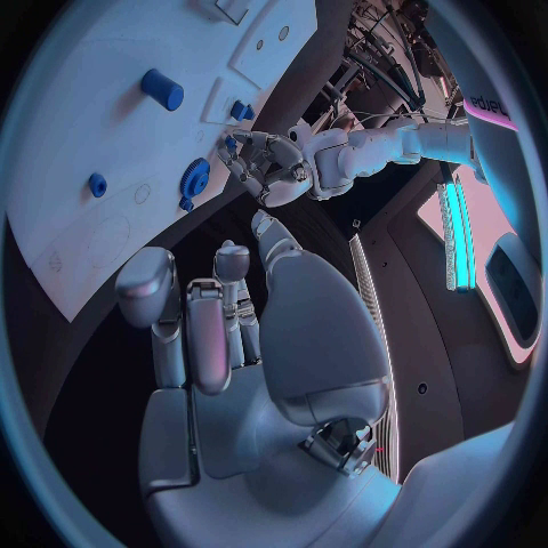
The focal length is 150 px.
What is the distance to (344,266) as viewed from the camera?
2.24m

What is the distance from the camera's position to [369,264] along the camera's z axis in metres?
2.35

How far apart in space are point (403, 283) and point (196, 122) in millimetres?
2388

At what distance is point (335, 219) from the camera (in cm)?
305.1

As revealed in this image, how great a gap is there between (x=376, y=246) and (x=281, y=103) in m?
2.80

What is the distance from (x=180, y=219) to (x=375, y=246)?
300.1 cm

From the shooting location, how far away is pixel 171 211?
0.23m

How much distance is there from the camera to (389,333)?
1487mm

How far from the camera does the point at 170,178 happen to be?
6.90 inches

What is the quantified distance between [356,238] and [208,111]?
3500 mm

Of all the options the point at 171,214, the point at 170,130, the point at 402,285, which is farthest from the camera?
the point at 402,285

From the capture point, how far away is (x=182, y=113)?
0.12 metres

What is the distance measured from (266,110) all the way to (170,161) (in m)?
0.25

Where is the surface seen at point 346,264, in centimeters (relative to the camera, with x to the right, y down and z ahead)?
(126.6, -11.7, 236.5)

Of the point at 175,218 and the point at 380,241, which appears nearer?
the point at 175,218

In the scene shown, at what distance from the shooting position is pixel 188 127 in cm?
14.2

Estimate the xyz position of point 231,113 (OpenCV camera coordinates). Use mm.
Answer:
(-59, -194, 182)

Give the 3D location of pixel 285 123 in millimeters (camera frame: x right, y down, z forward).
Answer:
(59, -436, 461)

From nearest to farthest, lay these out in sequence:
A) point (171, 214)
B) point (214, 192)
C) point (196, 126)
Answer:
point (196, 126)
point (171, 214)
point (214, 192)

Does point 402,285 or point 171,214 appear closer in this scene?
point 171,214

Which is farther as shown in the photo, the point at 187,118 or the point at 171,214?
the point at 171,214

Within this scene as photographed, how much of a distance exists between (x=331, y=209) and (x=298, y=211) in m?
1.51

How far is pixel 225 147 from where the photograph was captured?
0.24m
